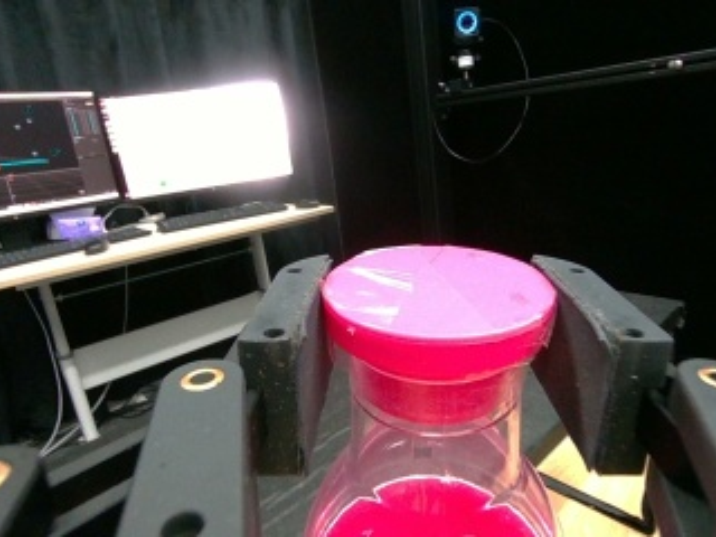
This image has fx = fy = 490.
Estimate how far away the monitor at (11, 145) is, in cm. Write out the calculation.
Actual size: about 35.9 cm
Endpoints: (11, 95), (13, 218)
Size in the image = sqrt((13 - 11)^2 + (218 - 95)^2) = 123 px
Distance from the camera = focal length * actual size / size in the image = 490 * 35.9 / 123 = 143.0 cm
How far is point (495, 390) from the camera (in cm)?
7.8
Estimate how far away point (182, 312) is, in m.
1.937
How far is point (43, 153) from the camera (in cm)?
148.0
